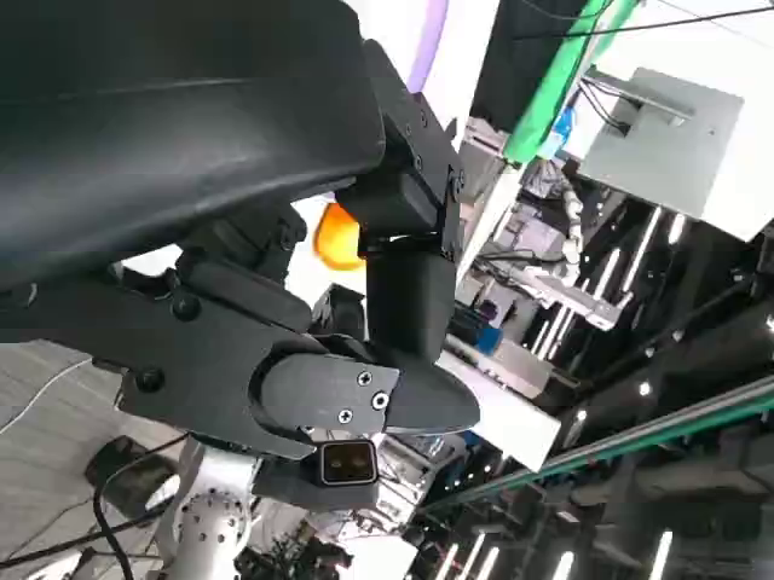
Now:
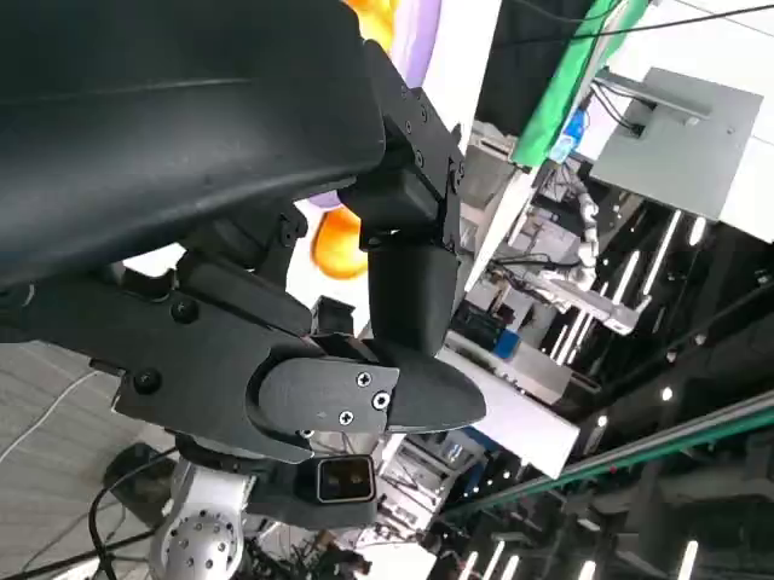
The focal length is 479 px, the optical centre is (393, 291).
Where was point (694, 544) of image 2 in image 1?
[669, 534]
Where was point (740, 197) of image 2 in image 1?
[721, 197]
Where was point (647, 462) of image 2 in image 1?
[625, 455]
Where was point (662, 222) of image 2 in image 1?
[642, 220]
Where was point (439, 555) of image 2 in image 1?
[421, 547]
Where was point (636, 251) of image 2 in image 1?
[617, 249]
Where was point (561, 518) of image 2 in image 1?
[541, 511]
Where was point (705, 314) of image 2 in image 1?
[683, 311]
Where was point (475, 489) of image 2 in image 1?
[456, 483]
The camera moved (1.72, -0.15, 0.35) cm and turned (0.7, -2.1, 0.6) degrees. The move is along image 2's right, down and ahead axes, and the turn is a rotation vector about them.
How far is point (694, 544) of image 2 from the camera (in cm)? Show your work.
Same point in image 1: (669, 534)
Lens distortion: small
Corrected for the turn = (669, 534) rotated by (-0.7, 2.1, -0.6) degrees = (697, 544)
Shift in x = 697 - 694 = 3 px, too small to triangulate
Estimated depth ≈ 335.5 cm
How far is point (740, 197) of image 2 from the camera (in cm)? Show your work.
Same point in image 1: (721, 197)
Lens distortion: small
Corrected for the turn = (721, 197) rotated by (-0.7, 2.1, -0.6) degrees = (746, 197)
Shift in x = 746 - 740 = 6 px, too small to triangulate
Estimated depth ≈ 214.6 cm
